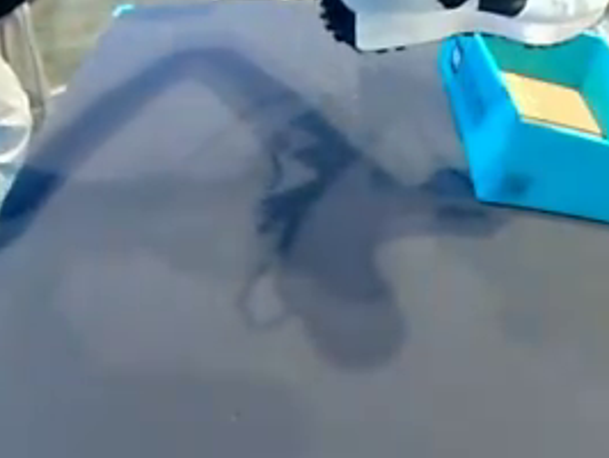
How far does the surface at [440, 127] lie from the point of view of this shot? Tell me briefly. 70.3 cm.
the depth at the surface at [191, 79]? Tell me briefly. Approximately 76.3 cm.
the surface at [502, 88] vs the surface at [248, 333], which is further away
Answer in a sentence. The farther one is the surface at [502, 88].
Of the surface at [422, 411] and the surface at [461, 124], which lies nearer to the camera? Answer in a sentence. It's the surface at [422, 411].
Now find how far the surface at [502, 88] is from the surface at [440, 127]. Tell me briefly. ~16.7 cm
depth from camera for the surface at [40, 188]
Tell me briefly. Roughly 60.2 cm.
